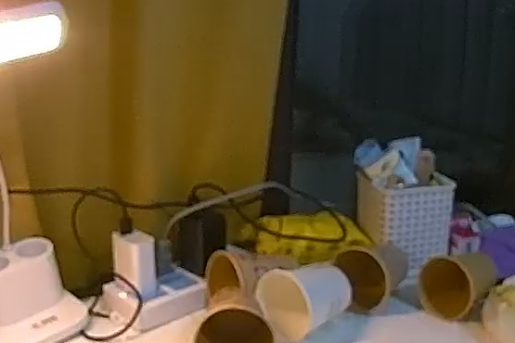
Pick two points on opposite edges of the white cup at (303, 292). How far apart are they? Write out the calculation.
Real size ≈ 6.2 cm
Opposite edges: (288, 270), (324, 324)
Size in pixels = √((324 - 288)² + (324 - 270)²) = 65 px
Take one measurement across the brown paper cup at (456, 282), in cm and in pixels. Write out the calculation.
Real size ≈ 6.8 cm
Opposite edges: (454, 255), (461, 319)
Size in pixels = √((461 - 454)² + (319 - 255)²) = 64 px
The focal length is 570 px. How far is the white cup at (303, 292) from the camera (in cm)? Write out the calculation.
Depth = focal length · real size / size in pixels = 570 · 6.2 / 65 = 54.4 cm
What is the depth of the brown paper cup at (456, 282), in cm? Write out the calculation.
Depth = focal length · real size / size in pixels = 570 · 6.8 / 64 = 60.6 cm
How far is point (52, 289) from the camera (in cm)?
53.4
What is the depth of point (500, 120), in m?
1.091
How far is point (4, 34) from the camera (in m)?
0.333
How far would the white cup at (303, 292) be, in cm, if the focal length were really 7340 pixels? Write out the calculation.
Depth = focal length · real size / size in pixels = 7340 · 6.2 / 65 = 700.1 cm
